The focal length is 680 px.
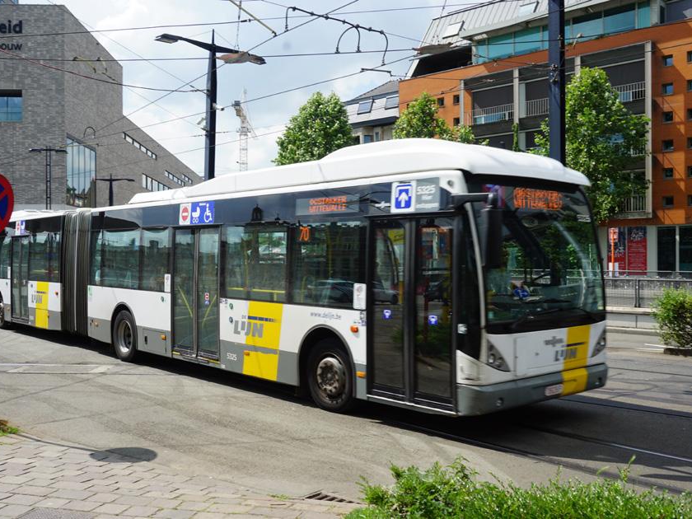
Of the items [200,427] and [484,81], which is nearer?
[200,427]

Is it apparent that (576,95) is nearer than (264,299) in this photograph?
No

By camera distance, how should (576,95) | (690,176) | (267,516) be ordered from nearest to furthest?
(267,516), (576,95), (690,176)

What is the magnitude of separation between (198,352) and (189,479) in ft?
17.6

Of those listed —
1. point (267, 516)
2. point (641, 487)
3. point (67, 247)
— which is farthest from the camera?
point (67, 247)

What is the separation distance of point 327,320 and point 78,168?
59.3 meters

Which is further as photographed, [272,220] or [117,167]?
[117,167]

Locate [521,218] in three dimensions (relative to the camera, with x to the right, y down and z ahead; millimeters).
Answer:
(1852, -431, 7253)

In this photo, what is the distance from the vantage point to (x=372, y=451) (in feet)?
22.7

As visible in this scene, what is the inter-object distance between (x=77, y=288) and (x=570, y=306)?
1070 cm

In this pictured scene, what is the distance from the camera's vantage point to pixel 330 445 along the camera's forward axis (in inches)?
280

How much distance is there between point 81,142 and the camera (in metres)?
62.6

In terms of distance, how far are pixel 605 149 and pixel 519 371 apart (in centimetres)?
3307

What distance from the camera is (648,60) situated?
43.4 m

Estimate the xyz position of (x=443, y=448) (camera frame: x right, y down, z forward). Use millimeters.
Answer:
(997, 1933, 7000)

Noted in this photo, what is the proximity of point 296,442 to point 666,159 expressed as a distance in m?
44.1

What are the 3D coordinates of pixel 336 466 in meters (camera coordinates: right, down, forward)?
(-0.09, 1.93, 6.36)

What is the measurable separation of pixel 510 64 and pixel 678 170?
530 inches

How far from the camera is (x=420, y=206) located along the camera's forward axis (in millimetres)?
7432

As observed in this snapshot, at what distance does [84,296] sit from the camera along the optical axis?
14215mm

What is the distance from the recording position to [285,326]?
29.9ft

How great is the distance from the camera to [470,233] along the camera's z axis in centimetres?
689

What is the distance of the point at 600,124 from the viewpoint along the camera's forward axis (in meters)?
36.9
